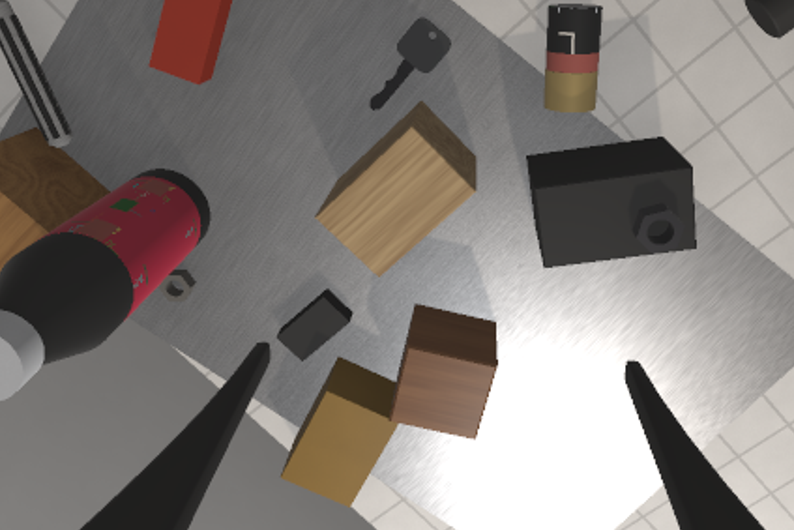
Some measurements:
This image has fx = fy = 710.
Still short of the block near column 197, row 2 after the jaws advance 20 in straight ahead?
No.
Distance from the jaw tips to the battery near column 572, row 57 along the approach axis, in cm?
20.6 cm ahead.
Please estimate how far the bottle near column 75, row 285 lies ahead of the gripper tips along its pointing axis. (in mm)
It's 115 mm.
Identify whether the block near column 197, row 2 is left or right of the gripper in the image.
Going by the photo, left.
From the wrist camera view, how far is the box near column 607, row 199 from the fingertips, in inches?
7.5 in from the fingertips.
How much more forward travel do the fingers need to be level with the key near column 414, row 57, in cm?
22.9 cm or so.
